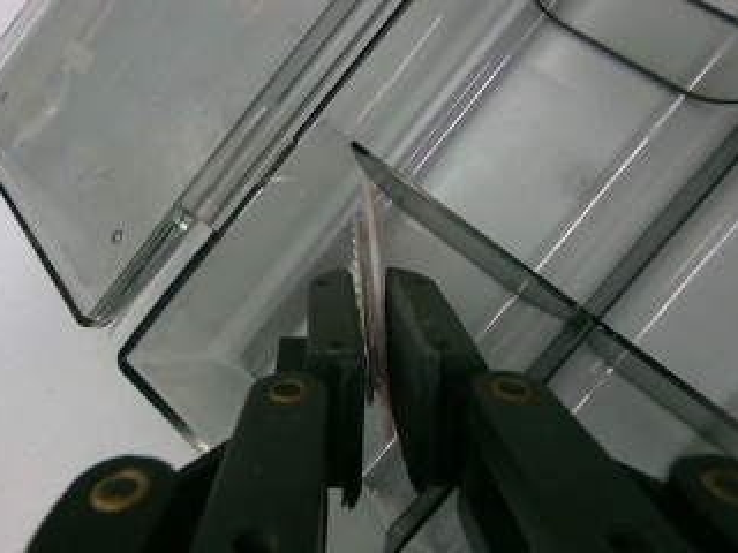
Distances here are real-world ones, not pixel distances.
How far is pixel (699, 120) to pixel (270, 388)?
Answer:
0.11 m
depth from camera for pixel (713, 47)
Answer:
0.11 m
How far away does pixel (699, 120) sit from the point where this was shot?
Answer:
0.12 m
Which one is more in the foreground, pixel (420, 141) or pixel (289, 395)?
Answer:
pixel (289, 395)
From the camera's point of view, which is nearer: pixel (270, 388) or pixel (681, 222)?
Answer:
pixel (270, 388)
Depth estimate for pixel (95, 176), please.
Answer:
0.14 m
